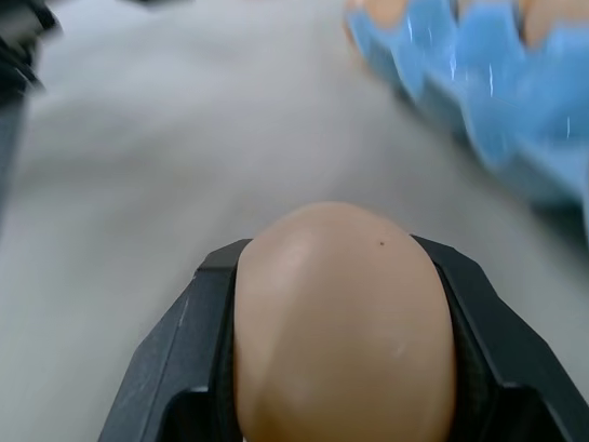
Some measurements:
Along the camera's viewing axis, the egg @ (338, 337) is 5.9cm out.
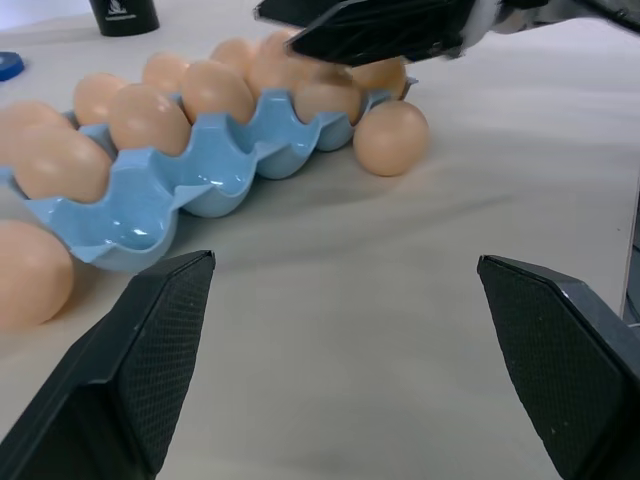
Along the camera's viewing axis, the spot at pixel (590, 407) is 6.3cm out.
